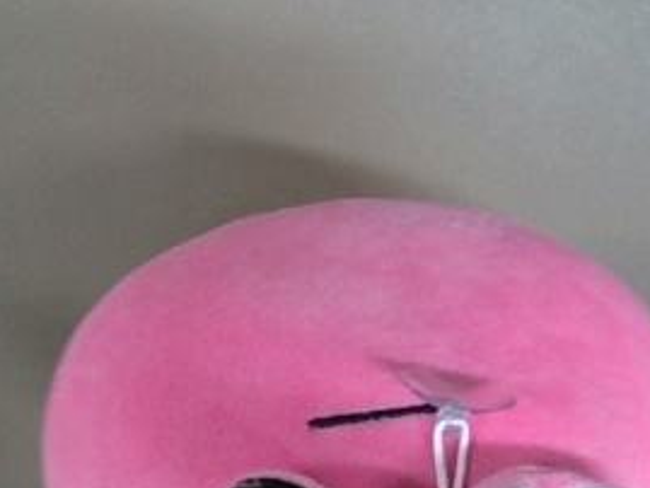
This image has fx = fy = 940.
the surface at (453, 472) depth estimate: 202 mm.
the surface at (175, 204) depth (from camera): 454 mm.
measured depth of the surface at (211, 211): 453 mm.
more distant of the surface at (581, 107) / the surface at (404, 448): The surface at (581, 107).
